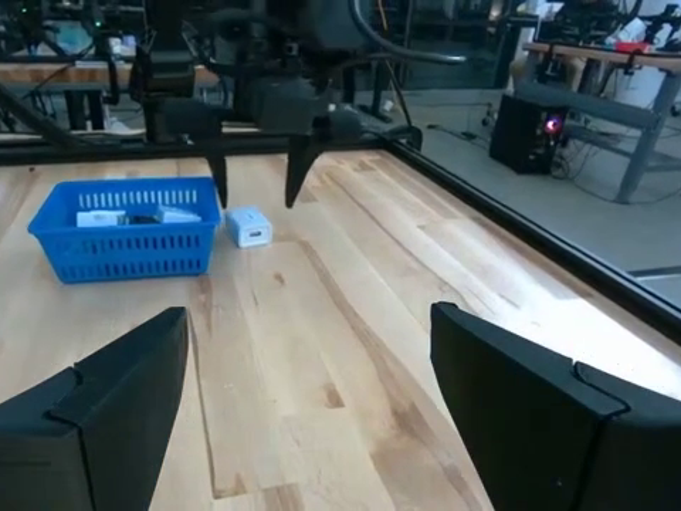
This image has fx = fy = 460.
With a tolerance of 50 mm, is the gripper pointed at the white charger block at (247, 222)? Reply YES or NO.
=> NO
Tool tip moves 100 mm along its heading. Still short of the white charger block at (247, 222) afterwards? Reply YES or NO.
=> YES
